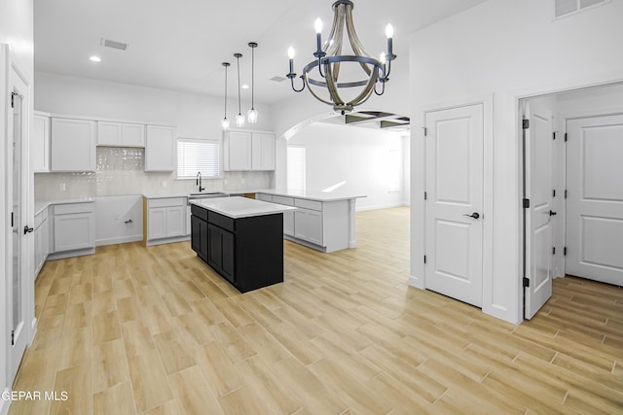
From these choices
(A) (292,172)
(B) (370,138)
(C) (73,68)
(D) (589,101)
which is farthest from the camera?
(B) (370,138)

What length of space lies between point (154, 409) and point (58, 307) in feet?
7.19

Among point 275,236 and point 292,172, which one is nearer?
point 275,236

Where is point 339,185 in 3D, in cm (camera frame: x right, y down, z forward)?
(91, -73, 1052)

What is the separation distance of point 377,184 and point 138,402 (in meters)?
10.4

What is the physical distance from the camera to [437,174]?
355 centimetres

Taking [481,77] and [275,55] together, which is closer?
[481,77]

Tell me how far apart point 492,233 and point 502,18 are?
77.6 inches

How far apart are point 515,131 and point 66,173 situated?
21.9 ft

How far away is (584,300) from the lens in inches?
134

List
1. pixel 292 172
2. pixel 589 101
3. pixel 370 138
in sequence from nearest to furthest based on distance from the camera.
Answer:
pixel 589 101, pixel 292 172, pixel 370 138

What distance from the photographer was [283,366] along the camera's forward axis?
2.31 metres

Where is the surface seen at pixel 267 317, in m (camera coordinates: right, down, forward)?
(-0.42, 1.05, 3.09)

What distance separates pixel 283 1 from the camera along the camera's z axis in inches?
126

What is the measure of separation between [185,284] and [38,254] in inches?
78.5

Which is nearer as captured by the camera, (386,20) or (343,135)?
(386,20)

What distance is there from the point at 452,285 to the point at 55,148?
20.3 ft

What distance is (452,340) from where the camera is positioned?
2.63m

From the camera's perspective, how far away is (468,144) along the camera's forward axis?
326cm

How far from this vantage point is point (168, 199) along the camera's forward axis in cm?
608

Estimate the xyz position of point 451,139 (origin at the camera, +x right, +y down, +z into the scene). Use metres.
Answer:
(1.47, -0.72, 3.40)

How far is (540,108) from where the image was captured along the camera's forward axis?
3.09 m

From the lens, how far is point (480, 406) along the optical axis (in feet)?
6.21
